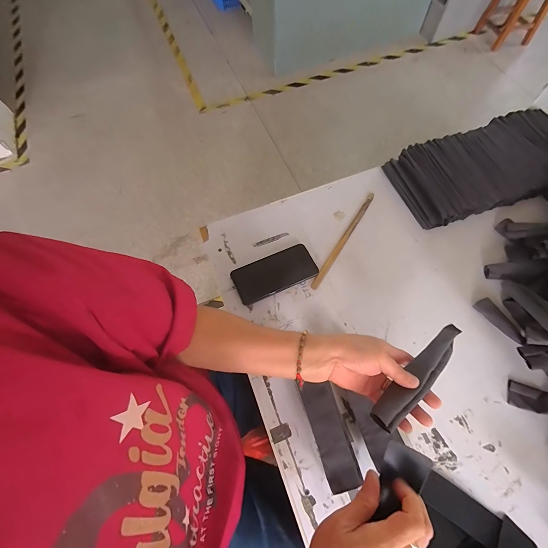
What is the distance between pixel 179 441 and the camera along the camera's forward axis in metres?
0.27

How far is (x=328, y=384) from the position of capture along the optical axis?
45.5cm

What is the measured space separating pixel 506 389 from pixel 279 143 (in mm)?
1618

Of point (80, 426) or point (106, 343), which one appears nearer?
point (80, 426)

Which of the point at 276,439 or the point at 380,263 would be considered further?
the point at 380,263

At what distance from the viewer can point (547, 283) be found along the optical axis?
1.644ft

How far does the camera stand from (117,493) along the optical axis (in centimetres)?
21.1

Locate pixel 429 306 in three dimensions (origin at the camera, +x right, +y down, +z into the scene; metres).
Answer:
(0.299, 0.063, 0.537)

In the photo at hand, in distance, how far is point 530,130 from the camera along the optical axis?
0.66 meters

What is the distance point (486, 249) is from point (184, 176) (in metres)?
1.69

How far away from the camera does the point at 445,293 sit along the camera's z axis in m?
0.55

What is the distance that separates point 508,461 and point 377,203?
509mm

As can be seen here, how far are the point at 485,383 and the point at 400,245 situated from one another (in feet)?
0.95

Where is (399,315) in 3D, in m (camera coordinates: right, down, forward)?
(0.240, 0.079, 0.534)

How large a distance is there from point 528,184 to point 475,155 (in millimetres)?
119

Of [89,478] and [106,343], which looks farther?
[106,343]

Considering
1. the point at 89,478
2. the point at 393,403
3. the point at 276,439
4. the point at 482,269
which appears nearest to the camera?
the point at 89,478

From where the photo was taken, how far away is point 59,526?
17.7 cm

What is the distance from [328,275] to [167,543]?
1.469 feet

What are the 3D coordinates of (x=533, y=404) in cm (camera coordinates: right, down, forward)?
(43.0, 21.7, 46.2)

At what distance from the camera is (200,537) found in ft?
1.00

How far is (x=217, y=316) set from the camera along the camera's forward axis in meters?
0.39

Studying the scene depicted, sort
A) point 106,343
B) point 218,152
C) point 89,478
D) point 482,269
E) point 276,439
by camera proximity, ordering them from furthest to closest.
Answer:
point 218,152, point 482,269, point 276,439, point 106,343, point 89,478
